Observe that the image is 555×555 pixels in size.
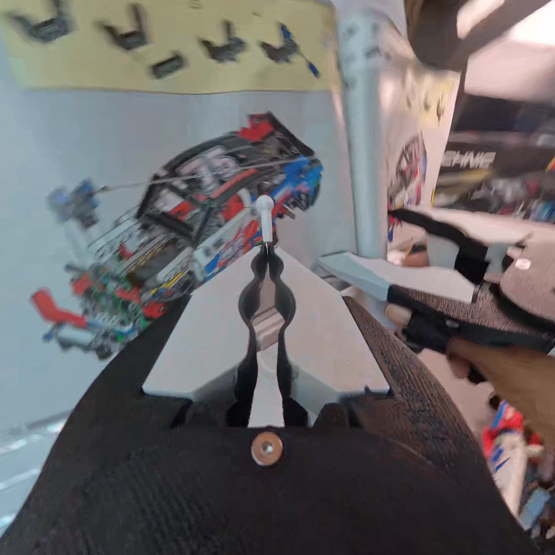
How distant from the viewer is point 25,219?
11.6cm

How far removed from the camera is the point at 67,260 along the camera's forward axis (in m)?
0.126

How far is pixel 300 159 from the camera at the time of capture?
17.8 cm

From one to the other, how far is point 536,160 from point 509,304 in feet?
1.406

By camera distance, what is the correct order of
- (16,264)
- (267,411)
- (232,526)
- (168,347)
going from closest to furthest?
(232,526) → (168,347) → (16,264) → (267,411)

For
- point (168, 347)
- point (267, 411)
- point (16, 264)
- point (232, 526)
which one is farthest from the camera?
point (267, 411)

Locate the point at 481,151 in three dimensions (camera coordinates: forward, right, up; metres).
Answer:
(0.379, 0.293, 0.183)

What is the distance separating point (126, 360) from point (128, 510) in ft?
0.121

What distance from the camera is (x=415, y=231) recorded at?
29.2cm

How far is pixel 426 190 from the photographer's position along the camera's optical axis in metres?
0.314

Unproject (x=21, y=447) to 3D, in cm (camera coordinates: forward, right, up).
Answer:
(22.6, -22.9, -15.2)

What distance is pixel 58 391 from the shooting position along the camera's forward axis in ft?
0.436

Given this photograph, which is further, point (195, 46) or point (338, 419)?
point (195, 46)

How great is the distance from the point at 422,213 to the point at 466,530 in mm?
216

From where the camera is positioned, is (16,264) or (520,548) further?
(16,264)

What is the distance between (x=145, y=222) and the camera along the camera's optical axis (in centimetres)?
13.9

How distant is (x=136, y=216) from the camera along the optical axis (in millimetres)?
137

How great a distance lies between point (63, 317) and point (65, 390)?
0.040m

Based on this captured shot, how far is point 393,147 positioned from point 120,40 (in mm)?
214

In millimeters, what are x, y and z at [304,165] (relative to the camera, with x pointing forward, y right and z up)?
(181, 19, 79)

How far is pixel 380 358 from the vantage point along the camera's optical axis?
7.4cm

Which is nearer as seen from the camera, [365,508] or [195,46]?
[365,508]

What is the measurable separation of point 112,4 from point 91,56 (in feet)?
0.087
